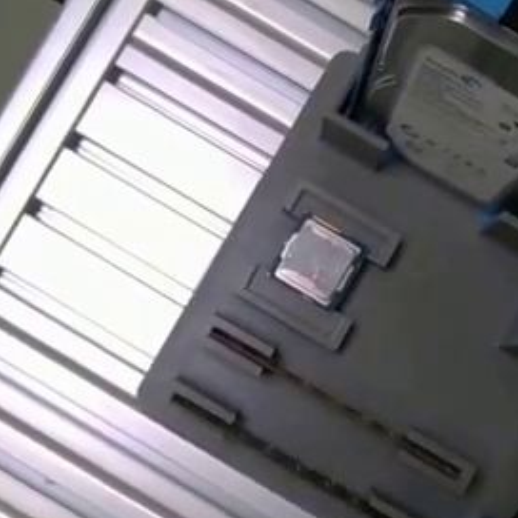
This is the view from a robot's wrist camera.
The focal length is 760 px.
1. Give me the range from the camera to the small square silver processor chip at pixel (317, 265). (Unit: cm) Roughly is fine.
36
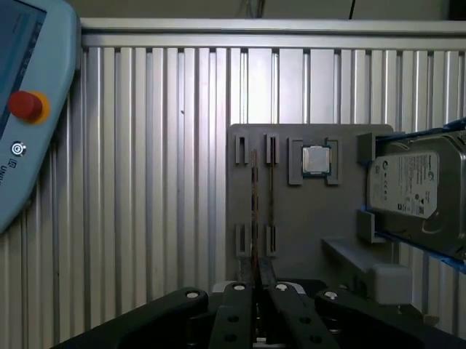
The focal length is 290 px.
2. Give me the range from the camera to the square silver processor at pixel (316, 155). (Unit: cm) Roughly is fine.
34
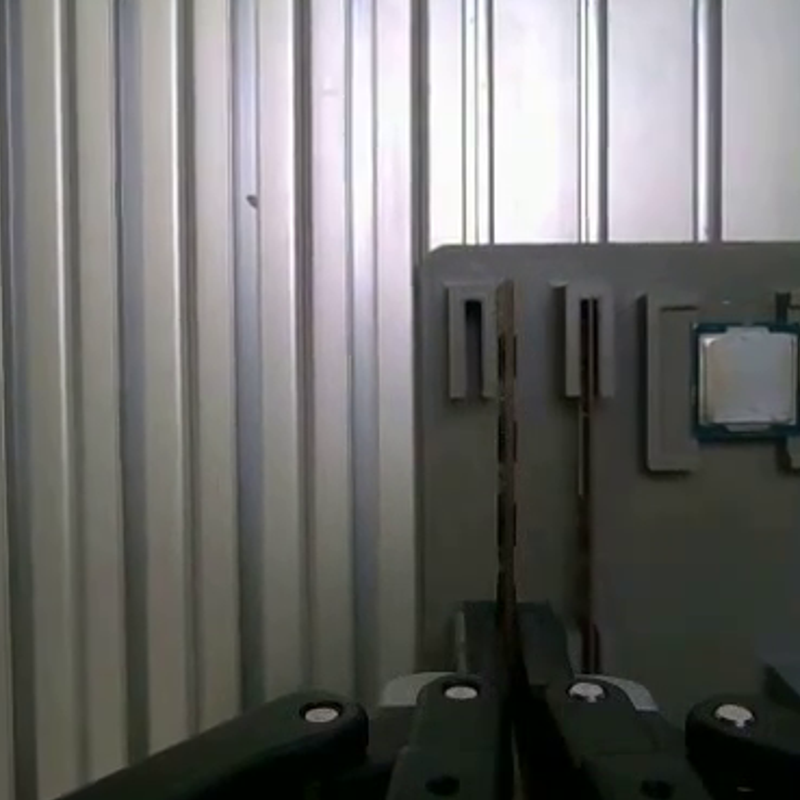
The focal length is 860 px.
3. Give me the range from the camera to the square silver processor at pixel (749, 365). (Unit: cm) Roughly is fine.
28
